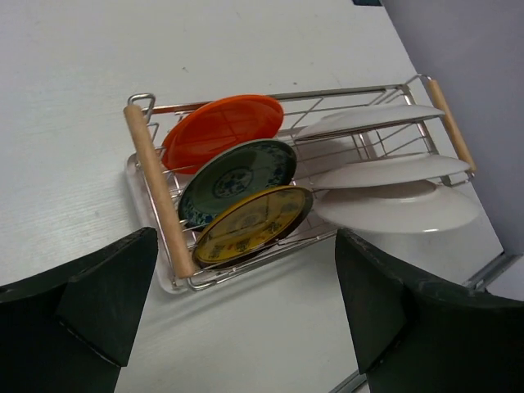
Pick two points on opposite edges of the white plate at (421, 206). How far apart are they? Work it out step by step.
Actual size ≈ 17.4 cm
Edge pixels: (320, 216), (472, 201)
Size in pixels = √((472 - 320)² + (216 - 201)²) = 153 px
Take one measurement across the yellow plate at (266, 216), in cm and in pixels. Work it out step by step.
Actual size ≈ 14.2 cm
Edge pixels: (195, 248), (312, 197)
Size in pixels = √((312 - 195)² + (248 - 197)²) = 128 px
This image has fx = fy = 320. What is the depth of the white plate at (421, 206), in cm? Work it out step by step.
Distance from the camera = focal length · actual size / size in pixels = 320 · 17.4 / 153 = 36.4 cm
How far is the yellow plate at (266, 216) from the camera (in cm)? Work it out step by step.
Distance from the camera = focal length · actual size / size in pixels = 320 · 14.2 / 128 = 35.5 cm
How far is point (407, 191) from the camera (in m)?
0.372
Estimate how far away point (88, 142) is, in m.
0.407
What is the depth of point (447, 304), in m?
0.062
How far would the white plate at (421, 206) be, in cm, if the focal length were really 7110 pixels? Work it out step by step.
Distance from the camera = focal length · actual size / size in pixels = 7110 · 17.4 / 153 = 808.6 cm
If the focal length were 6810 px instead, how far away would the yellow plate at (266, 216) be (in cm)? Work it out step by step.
Distance from the camera = focal length · actual size / size in pixels = 6810 · 14.2 / 128 = 755.5 cm
